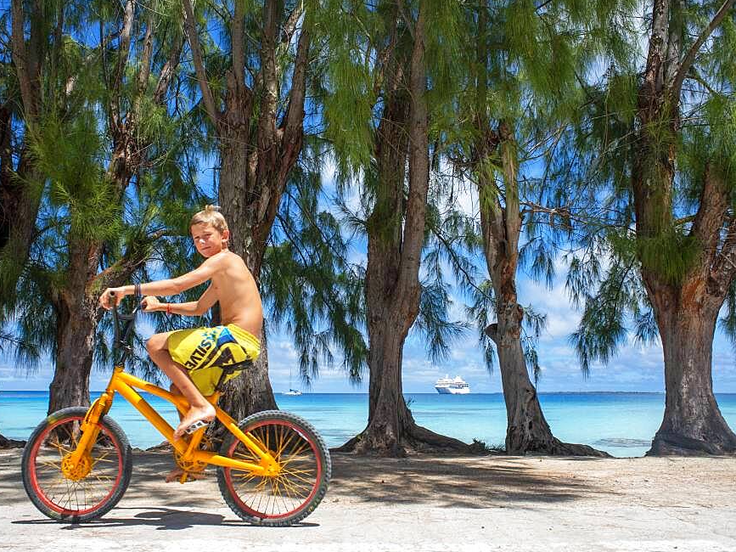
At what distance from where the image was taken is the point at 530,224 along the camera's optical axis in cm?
887

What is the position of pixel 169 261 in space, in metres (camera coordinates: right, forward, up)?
(-2.06, 8.28, 0.15)

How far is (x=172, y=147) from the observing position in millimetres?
8064

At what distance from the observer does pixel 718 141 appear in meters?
7.26

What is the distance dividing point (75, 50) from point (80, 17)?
1.35 feet

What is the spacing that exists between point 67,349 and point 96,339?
3.19ft

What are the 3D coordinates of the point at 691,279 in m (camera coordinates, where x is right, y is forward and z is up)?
(3.09, 7.77, -0.04)

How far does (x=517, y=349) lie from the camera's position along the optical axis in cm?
802

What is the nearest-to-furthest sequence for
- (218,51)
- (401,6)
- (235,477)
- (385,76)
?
1. (235,477)
2. (401,6)
3. (385,76)
4. (218,51)

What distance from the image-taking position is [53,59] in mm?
7125

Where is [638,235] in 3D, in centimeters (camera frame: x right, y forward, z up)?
(263, 787, 39)

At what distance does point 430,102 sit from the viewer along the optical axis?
20.1 feet

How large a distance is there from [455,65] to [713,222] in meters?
3.34

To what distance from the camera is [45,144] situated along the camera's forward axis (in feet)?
21.3

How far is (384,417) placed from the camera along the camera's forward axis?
706 cm

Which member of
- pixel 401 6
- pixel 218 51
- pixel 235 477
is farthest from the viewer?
pixel 218 51

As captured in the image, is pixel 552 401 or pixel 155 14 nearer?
pixel 155 14

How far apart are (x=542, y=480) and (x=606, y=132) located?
3.84 metres

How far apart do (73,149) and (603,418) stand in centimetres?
2579

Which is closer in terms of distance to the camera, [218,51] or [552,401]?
[218,51]

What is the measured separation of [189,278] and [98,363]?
648 centimetres

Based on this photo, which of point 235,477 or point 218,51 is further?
point 218,51

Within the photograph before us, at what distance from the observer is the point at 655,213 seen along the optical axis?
777 cm
